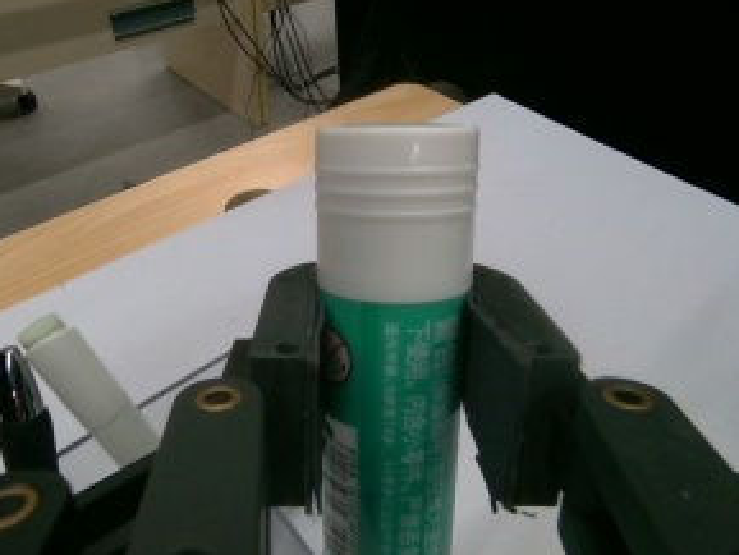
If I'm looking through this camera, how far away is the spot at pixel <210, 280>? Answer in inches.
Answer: 12.8 inches
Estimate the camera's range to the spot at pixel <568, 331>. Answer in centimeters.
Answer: 31.7 centimeters
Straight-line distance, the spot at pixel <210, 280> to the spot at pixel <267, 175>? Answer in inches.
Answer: 5.9 inches
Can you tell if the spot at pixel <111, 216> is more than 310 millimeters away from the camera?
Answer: yep
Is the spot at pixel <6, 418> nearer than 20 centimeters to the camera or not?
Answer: yep
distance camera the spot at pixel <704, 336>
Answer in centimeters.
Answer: 32.1 centimeters
